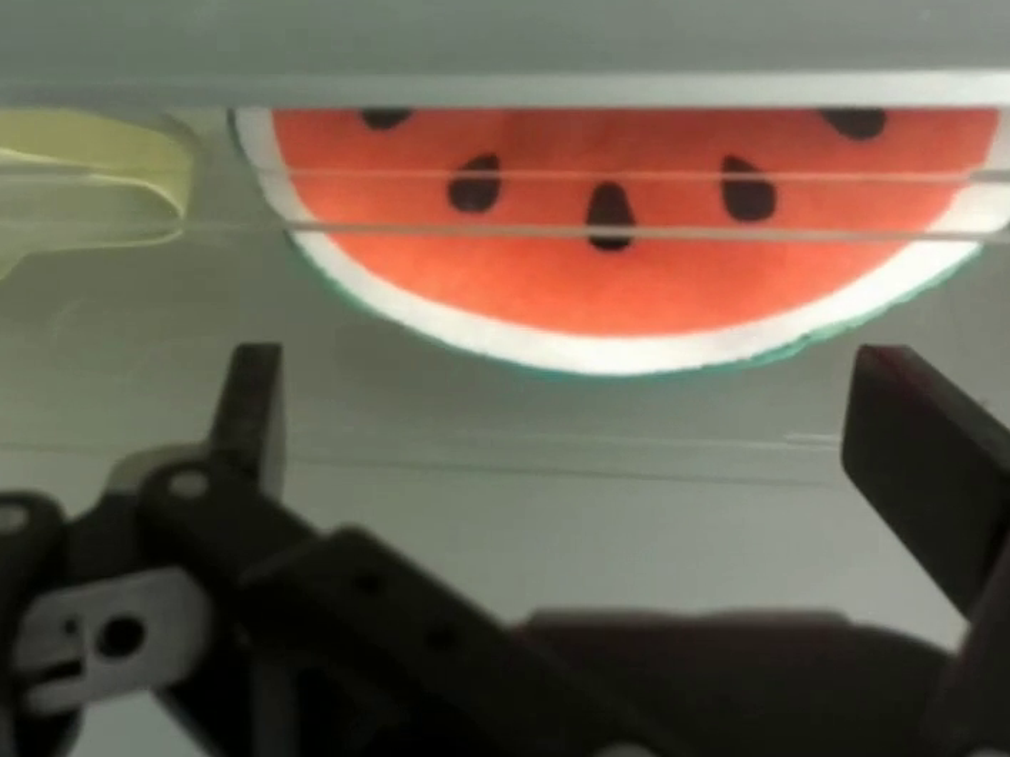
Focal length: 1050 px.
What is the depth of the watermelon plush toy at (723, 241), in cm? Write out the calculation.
Physical size ≈ 11.0 cm
Edge pixels: (296, 242), (979, 241)
Apparent size = √((979 - 296)² + (242 - 241)²) = 683 px
Distance from the camera = focal length · physical size / apparent size = 1050 · 11.0 / 683 = 16.9 cm
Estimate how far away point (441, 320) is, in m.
0.18
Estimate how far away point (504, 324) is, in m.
0.17
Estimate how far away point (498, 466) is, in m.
0.24
